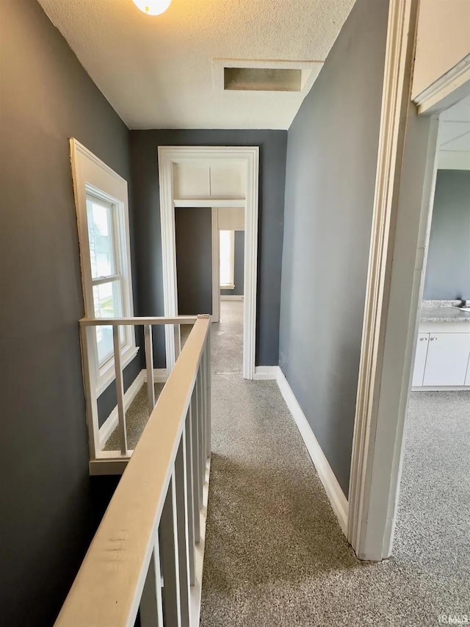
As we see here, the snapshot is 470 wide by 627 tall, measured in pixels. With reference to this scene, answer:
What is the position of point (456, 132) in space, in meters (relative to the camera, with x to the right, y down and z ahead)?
(1.61, -1.32, 2.22)

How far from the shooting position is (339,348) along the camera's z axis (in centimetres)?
161

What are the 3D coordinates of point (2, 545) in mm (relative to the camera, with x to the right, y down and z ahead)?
(-886, 885, 1159)

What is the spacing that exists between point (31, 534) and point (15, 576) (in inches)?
5.6

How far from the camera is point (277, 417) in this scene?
2.56 m

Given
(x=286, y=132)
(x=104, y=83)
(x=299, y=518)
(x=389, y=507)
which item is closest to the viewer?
(x=389, y=507)

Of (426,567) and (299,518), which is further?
(299,518)

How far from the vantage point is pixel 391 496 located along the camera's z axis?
1.30 m

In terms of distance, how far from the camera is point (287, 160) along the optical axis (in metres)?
2.88

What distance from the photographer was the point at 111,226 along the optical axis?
2.64 meters

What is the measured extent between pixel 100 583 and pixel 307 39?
226cm

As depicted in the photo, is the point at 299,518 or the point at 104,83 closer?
the point at 299,518

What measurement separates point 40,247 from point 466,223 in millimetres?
3811

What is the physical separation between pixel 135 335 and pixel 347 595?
2483 millimetres

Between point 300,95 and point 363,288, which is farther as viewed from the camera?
point 300,95

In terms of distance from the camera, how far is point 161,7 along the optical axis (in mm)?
1200

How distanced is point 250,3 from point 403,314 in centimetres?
156

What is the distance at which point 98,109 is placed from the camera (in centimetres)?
211

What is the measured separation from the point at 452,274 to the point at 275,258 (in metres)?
1.95

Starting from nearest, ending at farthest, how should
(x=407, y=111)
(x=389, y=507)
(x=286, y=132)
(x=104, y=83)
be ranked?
(x=407, y=111) < (x=389, y=507) < (x=104, y=83) < (x=286, y=132)

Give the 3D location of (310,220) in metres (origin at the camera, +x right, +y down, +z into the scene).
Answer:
(0.53, -0.65, 2.13)

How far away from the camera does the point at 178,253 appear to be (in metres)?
5.71

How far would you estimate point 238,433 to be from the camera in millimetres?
2334
